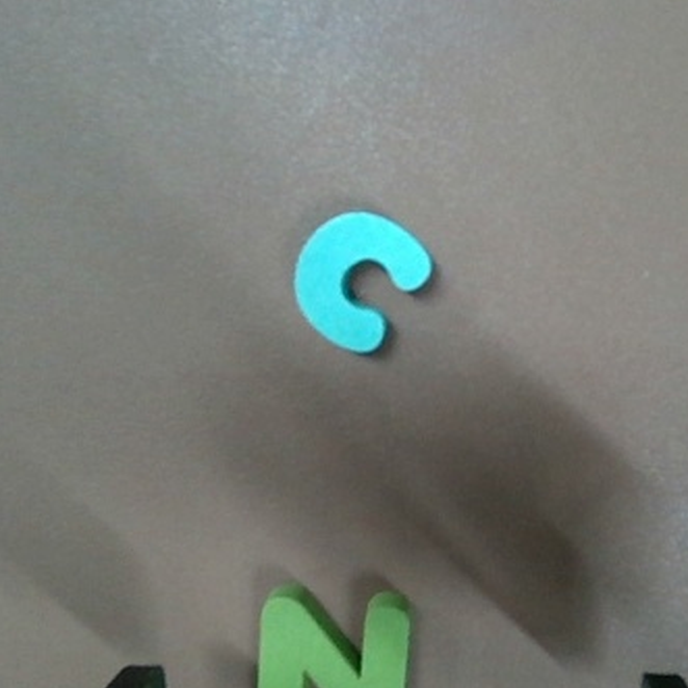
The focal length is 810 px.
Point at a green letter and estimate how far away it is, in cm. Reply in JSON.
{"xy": [304, 645], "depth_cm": 16.0}
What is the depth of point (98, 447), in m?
0.161
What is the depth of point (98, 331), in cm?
15.7
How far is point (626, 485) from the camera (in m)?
0.160
